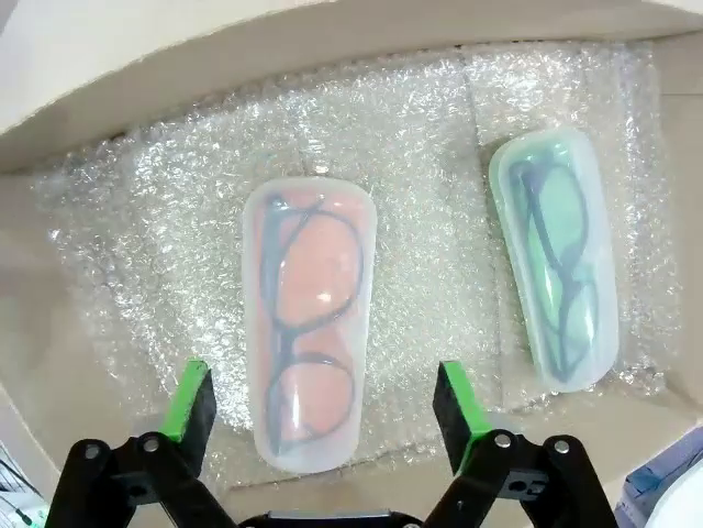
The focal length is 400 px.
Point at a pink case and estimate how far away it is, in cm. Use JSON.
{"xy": [310, 331], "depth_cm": 20.7}
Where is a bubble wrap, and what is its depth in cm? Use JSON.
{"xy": [428, 144], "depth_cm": 19.4}
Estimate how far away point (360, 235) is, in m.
0.202
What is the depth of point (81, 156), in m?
0.148
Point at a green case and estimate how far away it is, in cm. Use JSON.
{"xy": [555, 259], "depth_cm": 19.8}
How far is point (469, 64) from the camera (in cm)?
18.1
